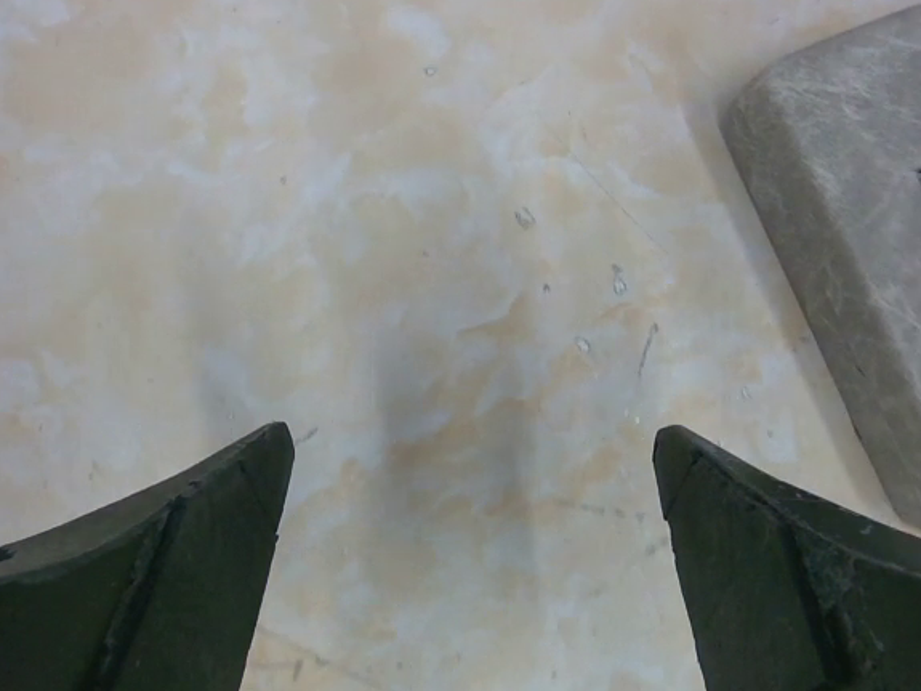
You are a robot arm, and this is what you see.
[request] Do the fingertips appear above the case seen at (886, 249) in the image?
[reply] no
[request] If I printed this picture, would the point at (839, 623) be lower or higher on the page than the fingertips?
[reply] lower
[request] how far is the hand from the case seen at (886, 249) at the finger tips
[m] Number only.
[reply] 0.137
